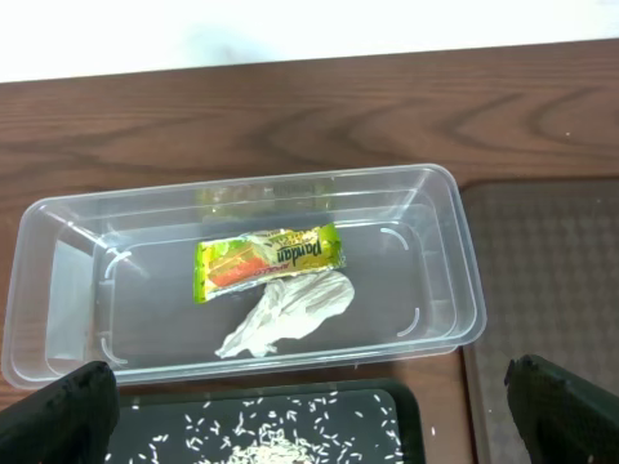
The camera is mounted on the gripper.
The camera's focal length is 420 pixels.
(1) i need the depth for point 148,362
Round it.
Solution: 37 cm
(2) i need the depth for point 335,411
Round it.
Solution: 35 cm
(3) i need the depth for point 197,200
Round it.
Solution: 33 cm
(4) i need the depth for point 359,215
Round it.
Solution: 39 cm
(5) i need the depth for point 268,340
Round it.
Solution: 35 cm
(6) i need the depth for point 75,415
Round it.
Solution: 8 cm
